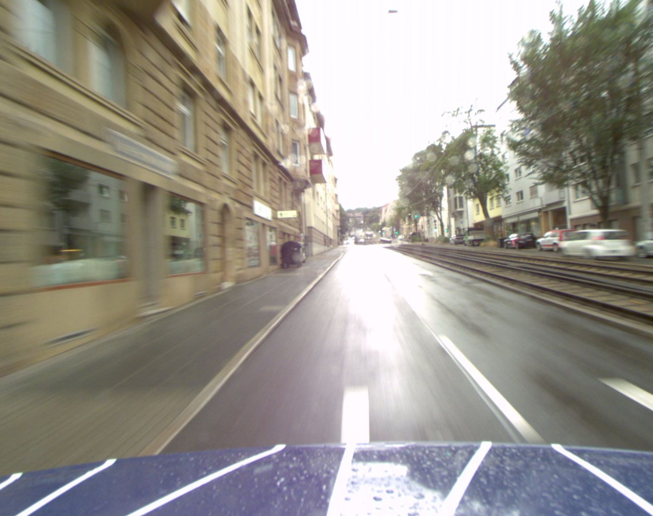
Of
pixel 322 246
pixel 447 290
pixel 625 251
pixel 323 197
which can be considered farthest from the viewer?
pixel 323 197

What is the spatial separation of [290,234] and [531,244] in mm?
22018

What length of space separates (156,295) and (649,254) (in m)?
21.6

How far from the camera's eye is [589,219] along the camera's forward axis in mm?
30991

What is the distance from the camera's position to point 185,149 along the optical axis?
11.6m

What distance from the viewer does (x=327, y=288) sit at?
46.0 feet

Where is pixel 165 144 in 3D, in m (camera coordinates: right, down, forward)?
(-3.66, -2.63, 9.39)

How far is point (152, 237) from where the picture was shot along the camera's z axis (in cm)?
879

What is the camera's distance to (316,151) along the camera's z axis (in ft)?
128

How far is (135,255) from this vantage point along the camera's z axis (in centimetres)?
792

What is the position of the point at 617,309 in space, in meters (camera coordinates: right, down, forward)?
(6.59, 1.15, 8.67)

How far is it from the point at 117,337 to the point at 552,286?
474 inches

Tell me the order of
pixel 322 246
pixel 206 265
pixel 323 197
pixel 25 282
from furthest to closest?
pixel 323 197 > pixel 322 246 > pixel 206 265 > pixel 25 282

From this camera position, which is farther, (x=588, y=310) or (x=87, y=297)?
(x=588, y=310)

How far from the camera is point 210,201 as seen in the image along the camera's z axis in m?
12.0

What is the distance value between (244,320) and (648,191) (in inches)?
919

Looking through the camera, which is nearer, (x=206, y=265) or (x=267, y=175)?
(x=206, y=265)

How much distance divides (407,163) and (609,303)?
217 ft

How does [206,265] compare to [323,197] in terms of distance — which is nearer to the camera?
[206,265]

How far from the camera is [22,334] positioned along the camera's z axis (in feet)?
17.5

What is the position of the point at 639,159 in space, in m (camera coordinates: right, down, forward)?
(20.72, -6.54, 24.90)

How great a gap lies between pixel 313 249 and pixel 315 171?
7034 mm

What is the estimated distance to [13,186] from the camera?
527 centimetres
